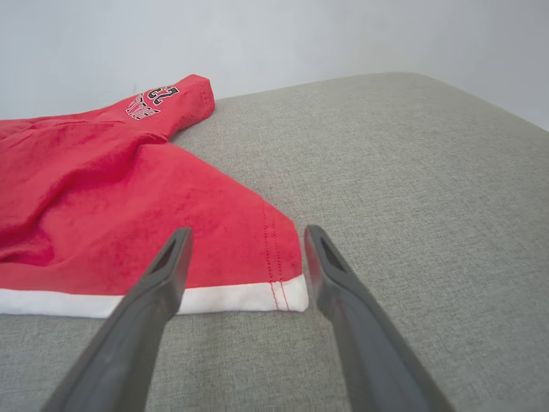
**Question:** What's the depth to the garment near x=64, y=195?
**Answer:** Somewhere near 191 mm.

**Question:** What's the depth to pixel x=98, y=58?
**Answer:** Somewhere near 500 mm.

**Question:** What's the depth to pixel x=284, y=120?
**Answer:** Somewhere near 308 mm.

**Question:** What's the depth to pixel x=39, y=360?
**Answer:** Somewhere near 129 mm.

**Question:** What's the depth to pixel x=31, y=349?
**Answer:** Somewhere near 133 mm.

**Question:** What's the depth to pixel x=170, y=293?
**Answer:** Somewhere near 81 mm.

